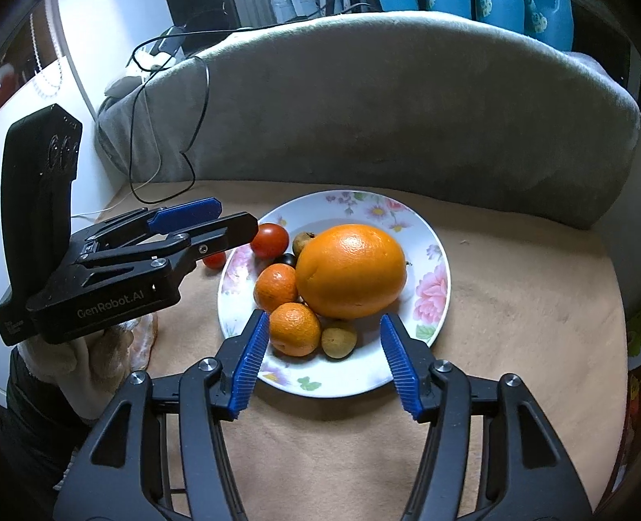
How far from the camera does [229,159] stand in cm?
30.2

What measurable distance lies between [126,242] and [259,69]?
19.4 centimetres

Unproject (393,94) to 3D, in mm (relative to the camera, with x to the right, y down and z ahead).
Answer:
(62, -139, 172)

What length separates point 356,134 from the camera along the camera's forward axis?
0.220 metres

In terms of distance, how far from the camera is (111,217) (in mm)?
373

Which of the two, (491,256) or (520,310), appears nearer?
(520,310)

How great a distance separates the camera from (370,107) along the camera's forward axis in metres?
0.190

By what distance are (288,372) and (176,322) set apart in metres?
0.138

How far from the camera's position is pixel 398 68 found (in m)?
0.150

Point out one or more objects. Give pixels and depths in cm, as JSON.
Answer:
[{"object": "tomato", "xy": [270, 240], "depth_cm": 19.7}, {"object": "tan cloth", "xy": [504, 321], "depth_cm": 15.4}, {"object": "floral plate", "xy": [436, 247], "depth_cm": 17.3}]

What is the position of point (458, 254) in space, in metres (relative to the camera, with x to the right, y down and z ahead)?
(0.121, -0.005, 0.196)

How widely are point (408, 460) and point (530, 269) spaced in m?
0.189

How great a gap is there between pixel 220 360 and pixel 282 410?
104mm

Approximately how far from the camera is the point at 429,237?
180 mm

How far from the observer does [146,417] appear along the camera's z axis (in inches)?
1.92

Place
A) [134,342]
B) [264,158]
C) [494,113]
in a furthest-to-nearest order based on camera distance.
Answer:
[264,158]
[134,342]
[494,113]

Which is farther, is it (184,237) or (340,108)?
(340,108)

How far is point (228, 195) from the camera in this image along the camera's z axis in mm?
314
